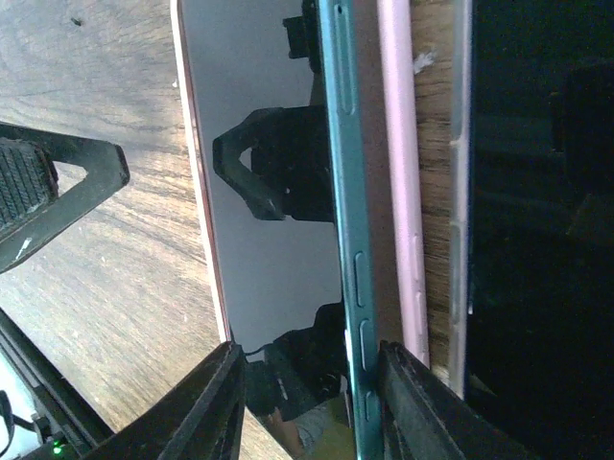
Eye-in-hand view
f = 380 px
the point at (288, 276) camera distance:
11.8 cm
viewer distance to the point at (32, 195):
9.3 cm
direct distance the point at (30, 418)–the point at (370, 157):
49.8 cm
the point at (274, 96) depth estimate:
10.7 cm
